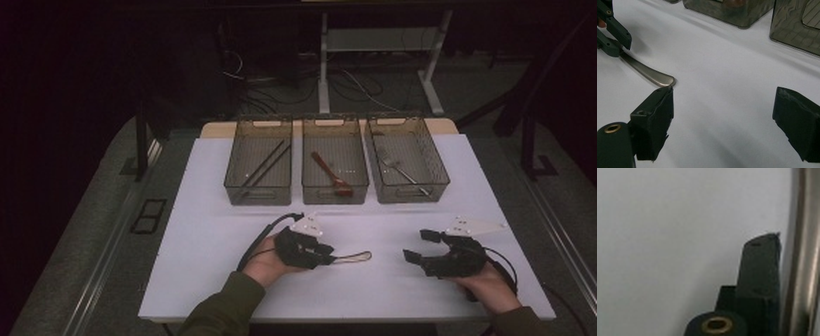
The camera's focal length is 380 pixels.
Which one is more distant from the lens: the metal utensil handle @ (812, 208) or the point at (751, 274)?
metal utensil handle @ (812, 208)
need distance the point at (751, 274) to the metal utensil handle @ (812, 208)
Use cm. Number only.
6.6
What is the Euclidean distance between the point at (620, 272) and the point at (725, 212)? Use cm. Number only.
4.3
Could you estimate how far the point at (725, 212) is from the camera? Use cm. Number only.
14.3
Looking at this photo, is the point at (717, 173) or the point at (787, 253) farther from where the picture was taken?
point at (717, 173)
